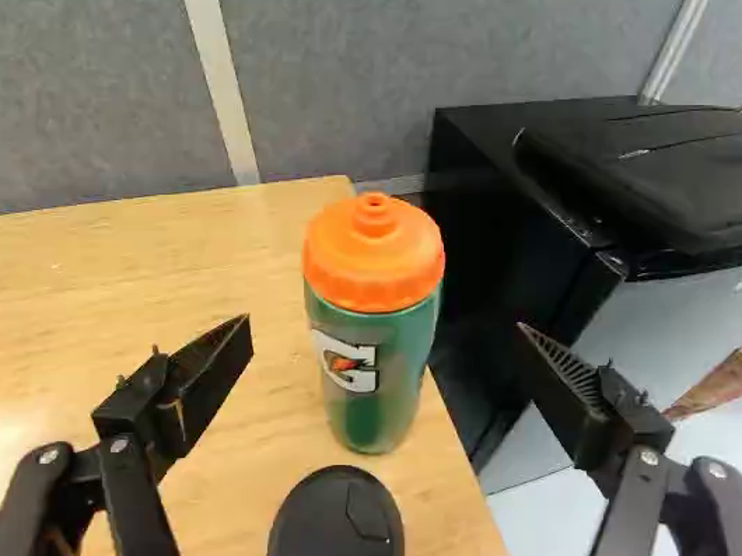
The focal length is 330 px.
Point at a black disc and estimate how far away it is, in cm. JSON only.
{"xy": [338, 527], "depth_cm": 22.0}
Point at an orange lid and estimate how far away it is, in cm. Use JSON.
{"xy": [375, 254], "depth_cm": 13.4}
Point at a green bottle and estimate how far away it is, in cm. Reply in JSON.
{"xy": [375, 387], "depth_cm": 17.6}
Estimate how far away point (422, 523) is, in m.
0.225
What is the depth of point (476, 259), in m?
0.501
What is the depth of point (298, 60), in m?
0.466
